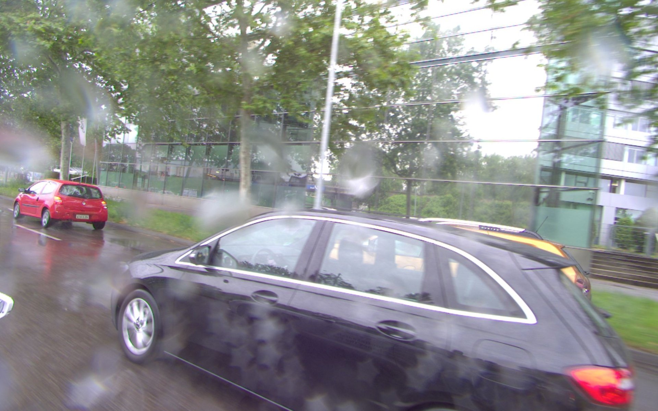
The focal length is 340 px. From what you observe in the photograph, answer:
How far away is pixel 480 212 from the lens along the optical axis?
16447mm

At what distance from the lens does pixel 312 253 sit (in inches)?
156

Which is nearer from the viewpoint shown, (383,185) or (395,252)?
(395,252)

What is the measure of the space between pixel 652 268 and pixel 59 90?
99.3 ft

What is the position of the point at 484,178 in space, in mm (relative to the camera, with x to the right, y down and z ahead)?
(7477, -1678, 16417)

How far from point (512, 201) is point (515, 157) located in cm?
197

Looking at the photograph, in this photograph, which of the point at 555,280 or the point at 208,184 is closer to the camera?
the point at 555,280

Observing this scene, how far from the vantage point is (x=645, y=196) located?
41130 millimetres

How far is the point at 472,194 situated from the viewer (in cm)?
1661

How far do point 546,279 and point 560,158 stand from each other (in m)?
16.0

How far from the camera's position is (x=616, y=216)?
3406cm

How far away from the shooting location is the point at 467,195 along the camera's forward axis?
16786mm

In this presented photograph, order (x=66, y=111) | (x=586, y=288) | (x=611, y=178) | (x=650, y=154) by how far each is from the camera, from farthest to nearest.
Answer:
(x=611, y=178)
(x=66, y=111)
(x=650, y=154)
(x=586, y=288)

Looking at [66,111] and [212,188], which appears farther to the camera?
[212,188]

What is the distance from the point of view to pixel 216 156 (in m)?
37.8

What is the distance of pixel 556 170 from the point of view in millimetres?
14922

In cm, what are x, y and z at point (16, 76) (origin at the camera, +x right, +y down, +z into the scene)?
(-1972, -834, 2122)

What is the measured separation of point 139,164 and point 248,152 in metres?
25.6

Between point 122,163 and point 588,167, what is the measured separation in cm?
3754

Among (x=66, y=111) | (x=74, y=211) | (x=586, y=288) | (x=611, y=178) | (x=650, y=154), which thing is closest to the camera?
(x=586, y=288)

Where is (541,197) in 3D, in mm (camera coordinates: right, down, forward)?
(9417, -734, 15113)

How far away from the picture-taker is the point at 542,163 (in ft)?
49.4

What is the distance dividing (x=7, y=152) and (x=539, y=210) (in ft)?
117
